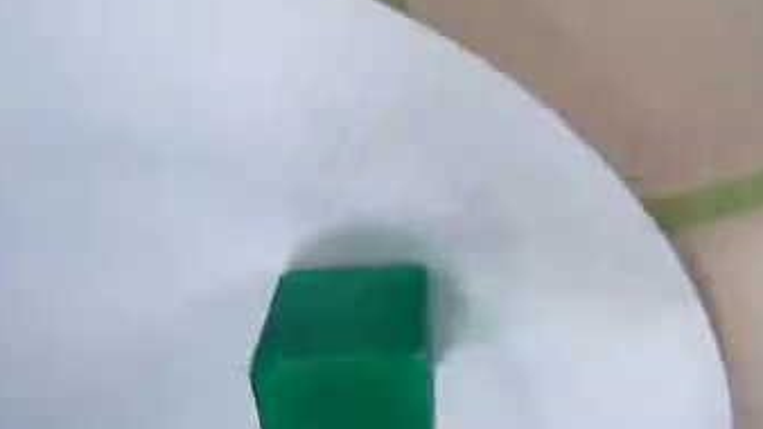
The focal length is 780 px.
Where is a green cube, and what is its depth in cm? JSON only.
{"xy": [344, 355], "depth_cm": 8.7}
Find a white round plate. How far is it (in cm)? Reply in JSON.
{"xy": [48, 141], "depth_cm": 9.1}
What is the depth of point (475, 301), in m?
0.107
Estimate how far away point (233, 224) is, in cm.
10.1
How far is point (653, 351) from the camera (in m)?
0.108
